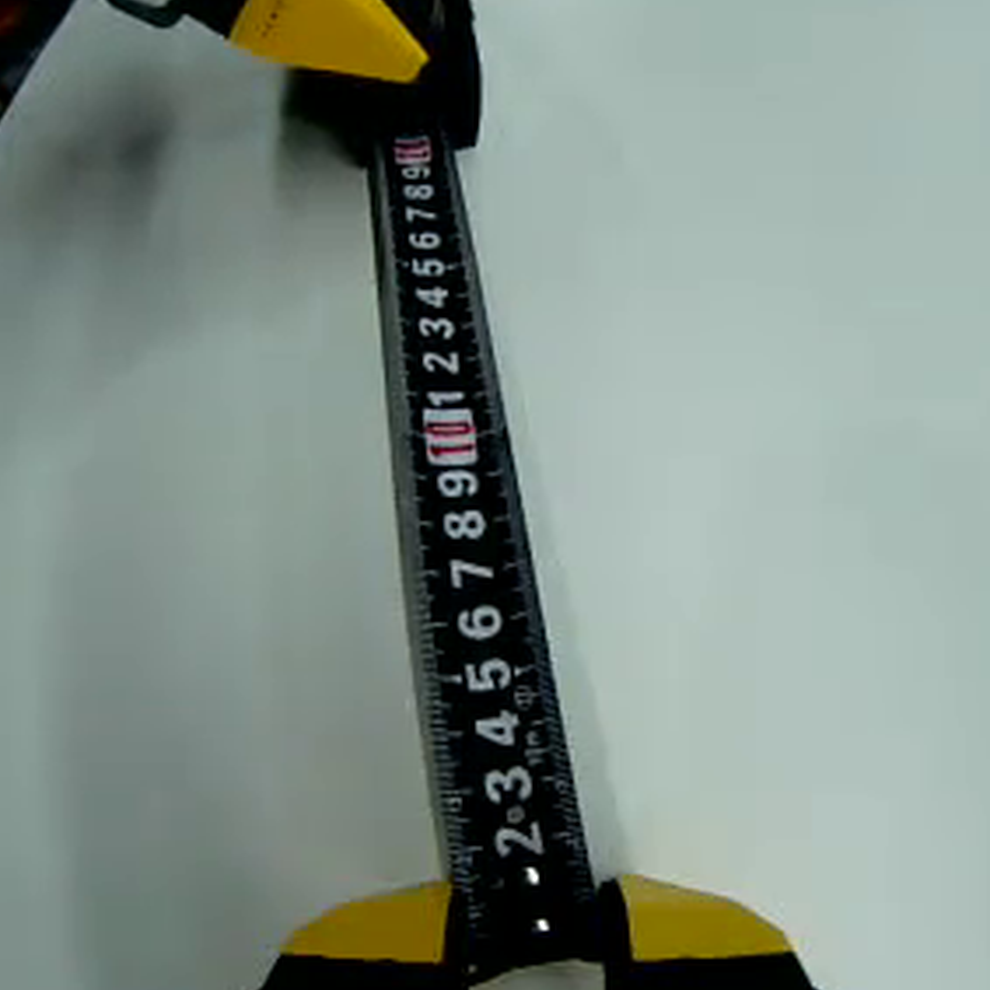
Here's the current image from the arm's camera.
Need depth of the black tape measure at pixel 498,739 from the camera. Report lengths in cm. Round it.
12 cm
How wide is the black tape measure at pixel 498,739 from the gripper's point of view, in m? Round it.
0.02 m
